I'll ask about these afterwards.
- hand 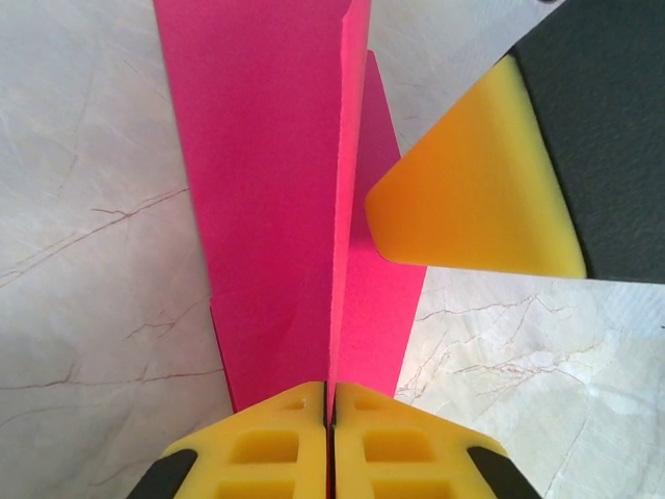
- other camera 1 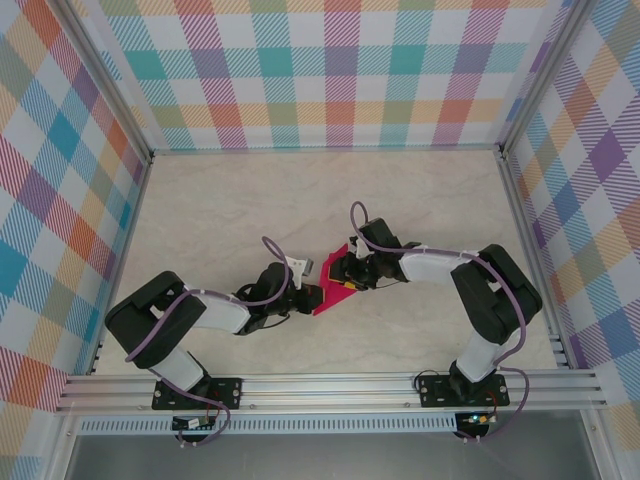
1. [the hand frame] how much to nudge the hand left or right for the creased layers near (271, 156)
left: 1.8 centimeters
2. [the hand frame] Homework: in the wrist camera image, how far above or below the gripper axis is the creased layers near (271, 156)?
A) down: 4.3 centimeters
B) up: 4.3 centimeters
B
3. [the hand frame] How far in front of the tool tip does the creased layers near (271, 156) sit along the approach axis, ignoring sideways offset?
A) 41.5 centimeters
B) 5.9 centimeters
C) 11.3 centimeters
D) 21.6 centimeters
B
